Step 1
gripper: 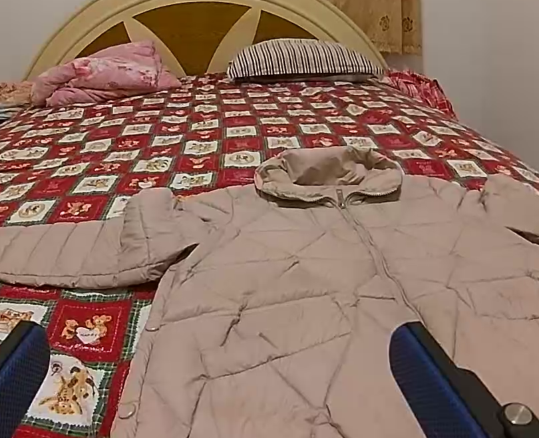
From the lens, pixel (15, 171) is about 0.82 m away.
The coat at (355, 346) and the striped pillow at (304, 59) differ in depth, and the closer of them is the coat.
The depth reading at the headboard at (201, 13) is 1.74 m.
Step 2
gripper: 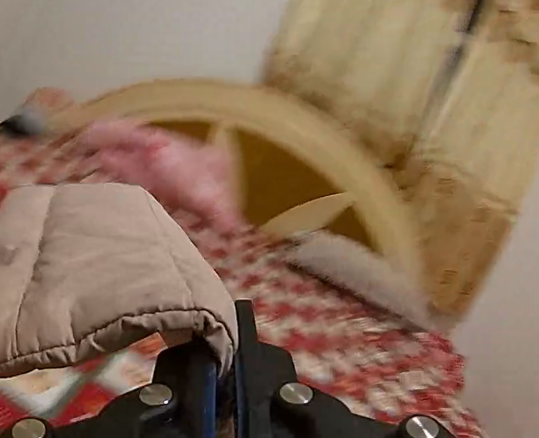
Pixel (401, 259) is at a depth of 1.78 m.
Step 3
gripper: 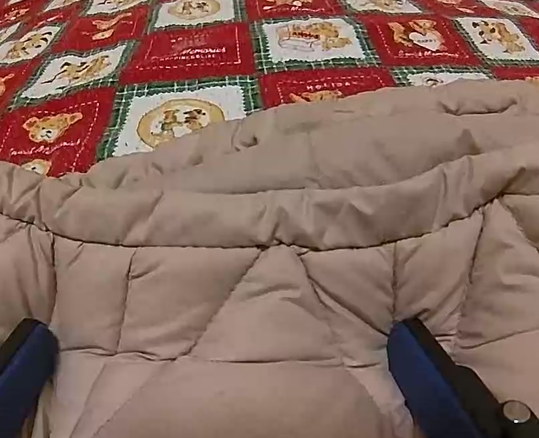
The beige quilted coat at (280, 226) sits 0.11 m from the camera.
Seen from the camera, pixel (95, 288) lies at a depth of 0.11 m.
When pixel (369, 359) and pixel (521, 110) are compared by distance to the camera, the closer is pixel (369, 359).
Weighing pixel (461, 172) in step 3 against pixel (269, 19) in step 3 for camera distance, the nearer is pixel (461, 172) in step 3.
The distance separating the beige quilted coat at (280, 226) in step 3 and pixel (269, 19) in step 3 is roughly 0.27 m.
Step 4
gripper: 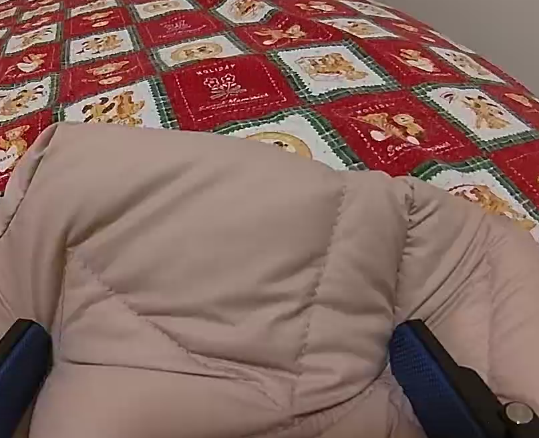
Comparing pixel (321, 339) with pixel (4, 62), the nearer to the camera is pixel (321, 339).
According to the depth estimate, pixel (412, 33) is 0.43 m from the camera.
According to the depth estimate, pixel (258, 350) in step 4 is 0.11 m from the camera.
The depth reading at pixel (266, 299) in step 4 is 0.12 m.
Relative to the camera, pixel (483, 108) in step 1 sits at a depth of 2.01 m.
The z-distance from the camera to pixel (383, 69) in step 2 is 1.71 m.
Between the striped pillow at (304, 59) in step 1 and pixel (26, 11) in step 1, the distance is 1.45 m.
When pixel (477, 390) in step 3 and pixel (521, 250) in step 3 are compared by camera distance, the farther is pixel (521, 250) in step 3.
